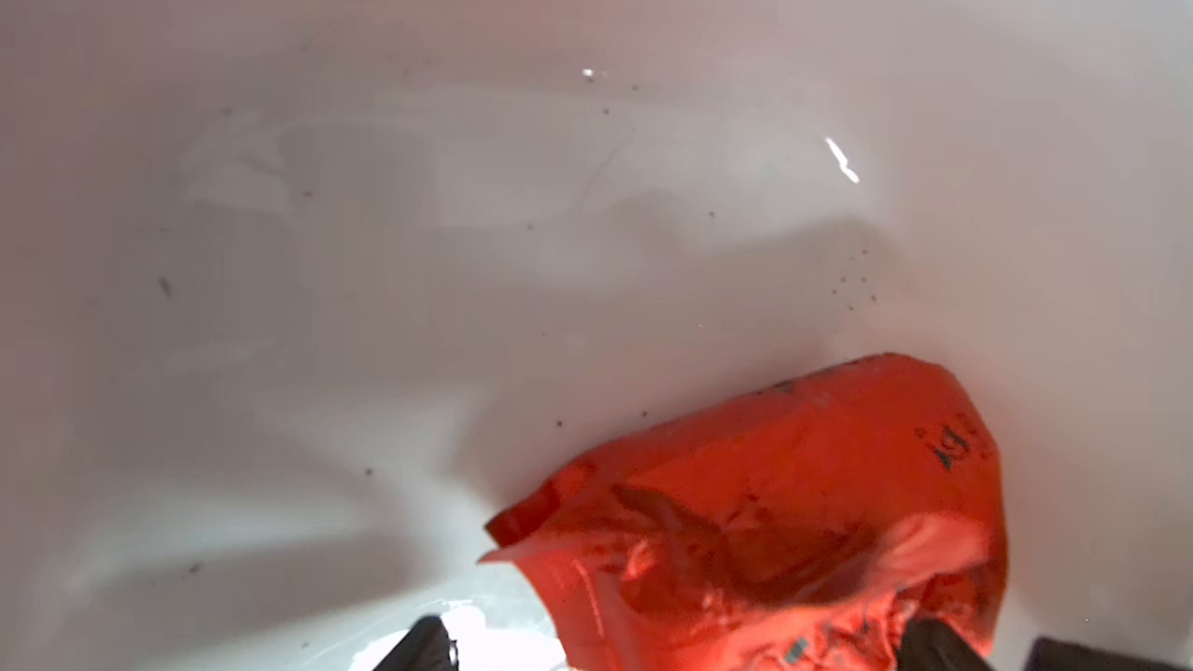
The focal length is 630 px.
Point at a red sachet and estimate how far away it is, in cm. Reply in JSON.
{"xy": [737, 549], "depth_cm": 9.4}
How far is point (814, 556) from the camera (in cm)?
9.5
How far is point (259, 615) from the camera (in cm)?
9.7
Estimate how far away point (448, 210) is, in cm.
9.7
